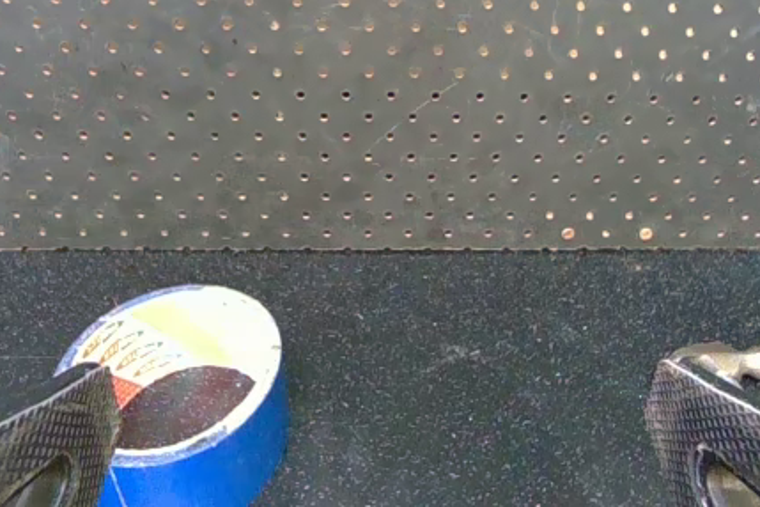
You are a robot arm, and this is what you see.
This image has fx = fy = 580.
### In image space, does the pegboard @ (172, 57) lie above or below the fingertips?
The pegboard @ (172, 57) appears above the fingertips in the picture.

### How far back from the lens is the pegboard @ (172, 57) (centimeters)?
Approximately 32.0 cm.

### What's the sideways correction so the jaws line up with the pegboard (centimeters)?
12.2 cm to the left, more or less.

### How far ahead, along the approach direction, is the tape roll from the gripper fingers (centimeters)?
13.0 cm.

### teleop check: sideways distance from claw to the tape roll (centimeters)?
Just about 9.6 cm to the left.

